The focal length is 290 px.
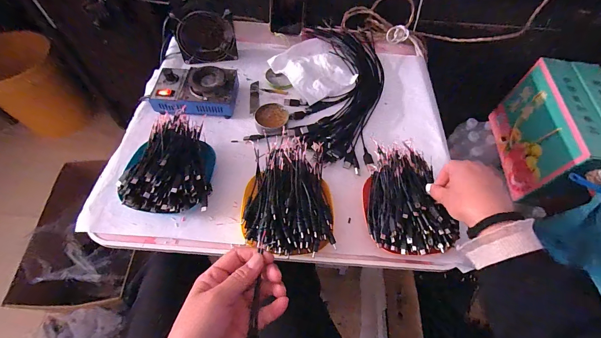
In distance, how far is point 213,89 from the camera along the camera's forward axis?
540mm

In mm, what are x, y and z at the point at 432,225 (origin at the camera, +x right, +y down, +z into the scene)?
(180, 77, 393)

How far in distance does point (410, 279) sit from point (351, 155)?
0.970 ft

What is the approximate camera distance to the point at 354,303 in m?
0.85

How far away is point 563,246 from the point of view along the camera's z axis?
555 millimetres

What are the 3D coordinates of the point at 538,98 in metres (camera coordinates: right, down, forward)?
(0.628, -0.186, 0.760)

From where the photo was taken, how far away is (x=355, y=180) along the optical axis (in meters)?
0.50

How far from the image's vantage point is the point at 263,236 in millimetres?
389

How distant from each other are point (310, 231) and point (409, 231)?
0.14 metres

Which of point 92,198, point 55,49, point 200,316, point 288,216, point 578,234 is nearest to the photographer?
point 200,316

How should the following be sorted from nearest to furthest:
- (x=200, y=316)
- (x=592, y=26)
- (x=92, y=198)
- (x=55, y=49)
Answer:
(x=200, y=316)
(x=92, y=198)
(x=592, y=26)
(x=55, y=49)

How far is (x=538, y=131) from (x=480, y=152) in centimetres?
17.2

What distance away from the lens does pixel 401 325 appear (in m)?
0.60

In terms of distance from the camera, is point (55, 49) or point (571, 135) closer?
point (571, 135)

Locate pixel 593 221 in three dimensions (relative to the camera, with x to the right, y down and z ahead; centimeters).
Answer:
(51.8, 9.2, 50.9)

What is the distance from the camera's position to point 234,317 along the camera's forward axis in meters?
0.27

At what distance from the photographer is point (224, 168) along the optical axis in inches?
18.94

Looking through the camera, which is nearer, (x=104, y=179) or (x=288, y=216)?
(x=288, y=216)

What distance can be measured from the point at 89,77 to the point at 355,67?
3.058ft

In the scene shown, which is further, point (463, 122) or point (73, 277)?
point (463, 122)

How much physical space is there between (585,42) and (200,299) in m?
1.06

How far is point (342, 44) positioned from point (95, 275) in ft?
2.67

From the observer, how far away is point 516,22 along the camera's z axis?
665 mm
